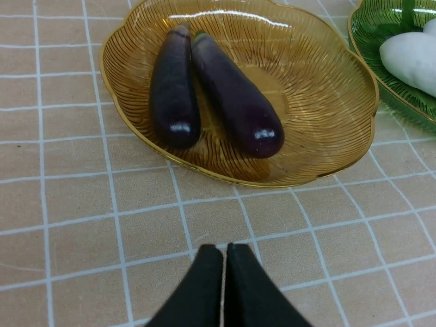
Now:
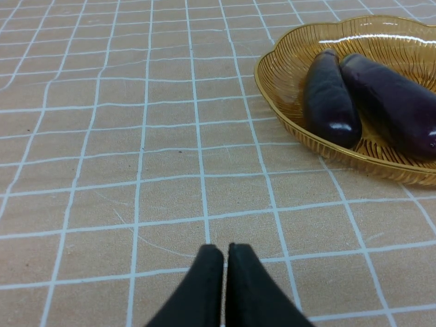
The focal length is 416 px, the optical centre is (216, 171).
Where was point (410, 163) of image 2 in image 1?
[242, 158]
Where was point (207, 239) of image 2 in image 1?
[46, 250]
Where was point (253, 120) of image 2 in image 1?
[102, 104]
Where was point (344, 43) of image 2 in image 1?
[199, 17]
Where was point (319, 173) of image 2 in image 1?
[160, 171]
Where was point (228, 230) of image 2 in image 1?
[68, 238]
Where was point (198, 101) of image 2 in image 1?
[41, 75]
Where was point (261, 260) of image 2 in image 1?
[99, 268]
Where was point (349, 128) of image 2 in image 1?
[188, 130]
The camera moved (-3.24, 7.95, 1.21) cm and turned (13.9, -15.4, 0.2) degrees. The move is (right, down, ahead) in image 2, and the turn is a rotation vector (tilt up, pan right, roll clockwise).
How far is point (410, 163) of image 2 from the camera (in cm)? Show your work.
Same point in image 1: (242, 158)
Lens distortion: small
Without the rotation = (242, 158) rotated by (-13.9, 15.4, -0.2) degrees = (362, 263)
Disparity in y = 263 - 163 = 100 px
Pixels from centre = 263 - 171 = 92 px
Depth = (focal length * move down - pixels from centre * move ahead) / disparity = (416 * 7.95 - 92 * 1.21) / 100 = (3307.2 - 111.32) / 100 = 3195.88 / 100 = 32.0 cm
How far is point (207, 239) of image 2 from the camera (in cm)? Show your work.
Same point in image 1: (46, 250)
Lens distortion: small
Without the rotation = (46, 250) rotated by (-13.9, 15.4, -0.2) degrees = (159, 353)
Disparity in y = 353 - 239 = 114 px
Pixels from centre = 353 - 171 = 182 px
Depth = (focal length * move down - pixels from centre * move ahead) / disparity = (416 * 7.95 - 182 * 1.21) / 114 = (3307.2 - 220.22) / 114 = 3086.98 / 114 = 27.1 cm
